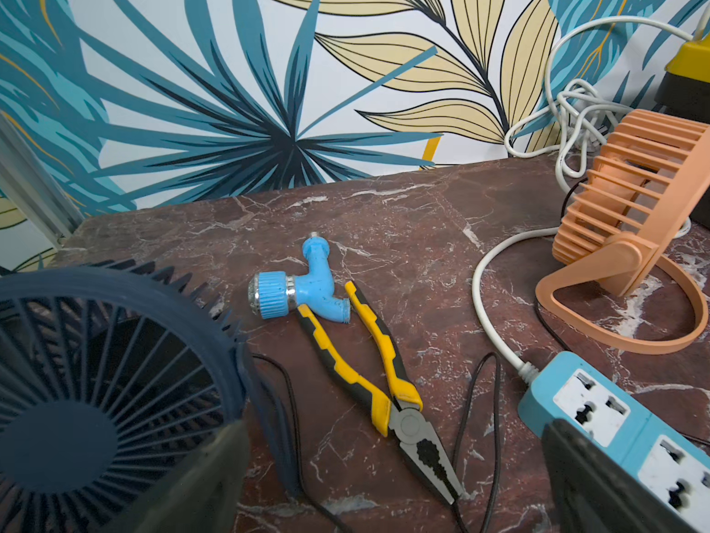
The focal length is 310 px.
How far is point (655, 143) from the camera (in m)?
0.207
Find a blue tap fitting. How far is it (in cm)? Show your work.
Position in the image: (307, 288)
Edge pixels: (251, 308), (333, 278)
Size in the image = sqrt((333 - 251)^2 + (308 - 278)^2) = 87 px
Actual size: about 7.2 cm
Distance = focal length * actual size / size in the image = 310 * 7.2 / 87 = 25.7 cm
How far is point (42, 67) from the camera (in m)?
0.326
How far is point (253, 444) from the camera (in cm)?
20.6
